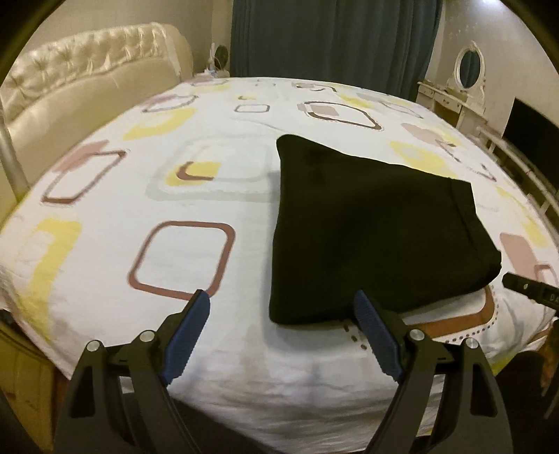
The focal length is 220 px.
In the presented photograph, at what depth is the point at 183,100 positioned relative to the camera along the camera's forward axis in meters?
0.67

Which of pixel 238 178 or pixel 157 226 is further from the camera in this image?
pixel 238 178

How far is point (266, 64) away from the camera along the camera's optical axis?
214.5 cm

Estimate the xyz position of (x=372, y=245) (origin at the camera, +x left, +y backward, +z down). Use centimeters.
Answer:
(-6.5, -14.5, 0.8)

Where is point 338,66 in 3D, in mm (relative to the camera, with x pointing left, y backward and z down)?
(-728, -2089, -2194)

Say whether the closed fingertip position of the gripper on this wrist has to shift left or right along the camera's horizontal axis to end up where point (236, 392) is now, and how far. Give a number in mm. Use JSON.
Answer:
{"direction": "left", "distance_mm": 30}

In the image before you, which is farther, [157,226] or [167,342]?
[157,226]

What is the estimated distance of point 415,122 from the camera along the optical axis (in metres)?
0.64

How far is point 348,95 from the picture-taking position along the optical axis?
2.700 ft

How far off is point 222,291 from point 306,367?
90mm

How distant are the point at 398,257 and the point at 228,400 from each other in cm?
15.6

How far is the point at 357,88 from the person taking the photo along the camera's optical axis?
1067 mm

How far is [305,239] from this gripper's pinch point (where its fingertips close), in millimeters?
38

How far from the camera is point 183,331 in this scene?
0.08m

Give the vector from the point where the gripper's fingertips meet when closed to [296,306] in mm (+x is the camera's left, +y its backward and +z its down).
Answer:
(-9, -2, 11)

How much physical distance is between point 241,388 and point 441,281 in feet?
0.56

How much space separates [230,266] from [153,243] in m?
0.09

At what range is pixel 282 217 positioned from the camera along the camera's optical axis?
0.16m

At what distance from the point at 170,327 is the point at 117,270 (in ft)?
0.51

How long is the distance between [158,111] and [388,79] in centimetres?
300.1

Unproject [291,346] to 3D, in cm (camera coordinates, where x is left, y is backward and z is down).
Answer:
(-0.6, -13.8, 7.9)

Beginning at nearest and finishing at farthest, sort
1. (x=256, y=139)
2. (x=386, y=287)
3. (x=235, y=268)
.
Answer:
(x=386, y=287) < (x=235, y=268) < (x=256, y=139)

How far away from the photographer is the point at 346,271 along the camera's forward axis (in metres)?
0.13

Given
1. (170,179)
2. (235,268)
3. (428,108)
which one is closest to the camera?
(235,268)

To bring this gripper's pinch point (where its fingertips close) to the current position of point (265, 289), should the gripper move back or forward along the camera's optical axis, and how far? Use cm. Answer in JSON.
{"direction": "forward", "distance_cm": 4.2}

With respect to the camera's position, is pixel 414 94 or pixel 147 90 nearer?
pixel 147 90

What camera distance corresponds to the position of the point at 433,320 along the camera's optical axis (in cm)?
15.2
